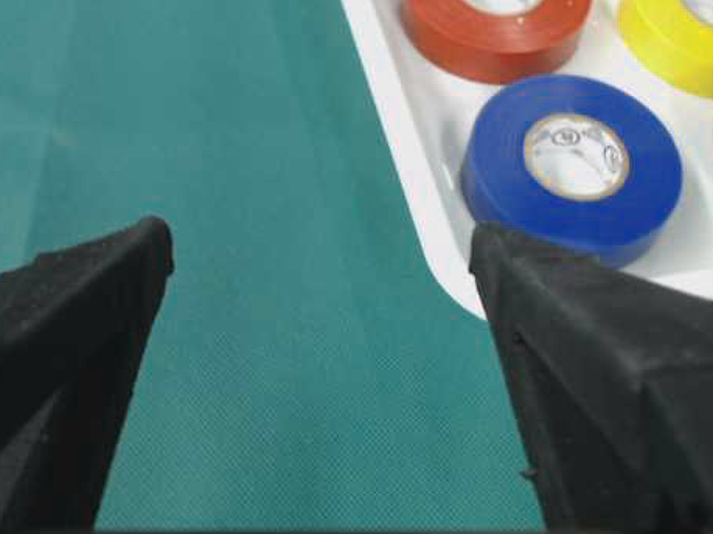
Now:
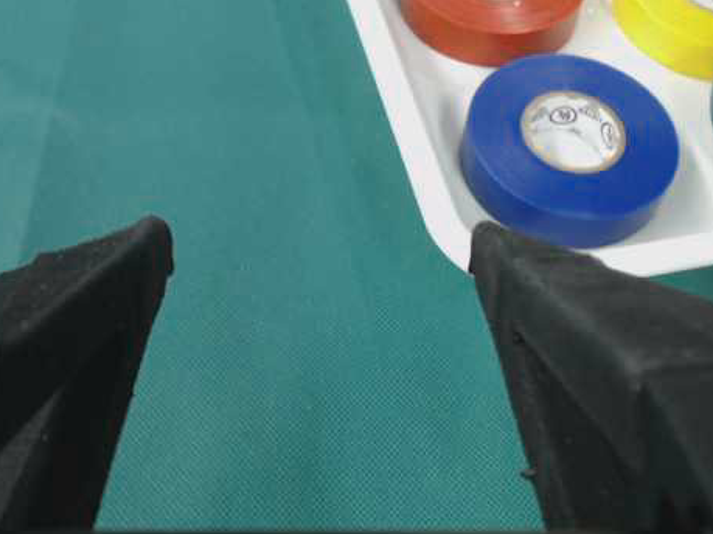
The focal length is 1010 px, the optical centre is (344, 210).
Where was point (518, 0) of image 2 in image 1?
[521, 17]
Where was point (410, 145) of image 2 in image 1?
[410, 175]
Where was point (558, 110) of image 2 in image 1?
[561, 132]
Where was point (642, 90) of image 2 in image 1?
[645, 112]
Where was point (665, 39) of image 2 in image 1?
[670, 56]
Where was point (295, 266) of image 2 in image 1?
[294, 293]
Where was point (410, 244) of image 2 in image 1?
[410, 270]
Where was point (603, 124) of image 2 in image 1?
[606, 148]
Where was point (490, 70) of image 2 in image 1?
[491, 91]
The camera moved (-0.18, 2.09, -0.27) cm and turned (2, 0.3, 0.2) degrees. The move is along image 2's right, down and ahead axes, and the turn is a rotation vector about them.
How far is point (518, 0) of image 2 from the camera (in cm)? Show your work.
In image 1: (521, 17)
Lens distortion: small
With the camera's turn undone = (521, 17) rotated by (-2, -0.3, -0.2) degrees = (514, 53)
Parallax in y = 53 - 0 = 53 px
Pixels from centre = 53 - 210 = -157 px
Depth = (focal length * move down - pixels from centre * move ahead) / parallax = (1010 * 2.09 - (-157) * (-0.27)) / 53 = (2110.9 - 42.39) / 53 = 2068.51 / 53 = 39.0 cm
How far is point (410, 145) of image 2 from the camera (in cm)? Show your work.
In image 1: (410, 175)
Lens distortion: small
With the camera's turn undone = (410, 175) rotated by (-2, -0.3, -0.2) degrees = (405, 210)
Parallax in y = 210 - 145 = 65 px
Pixels from centre = 210 - 210 = 0 px
Depth = (focal length * move down - pixels from centre * move ahead) / parallax = (1010 * 2.09 - 0 * (-0.27)) / 65 = (2110.9 - 0) / 65 = 2110.9 / 65 = 32.5 cm
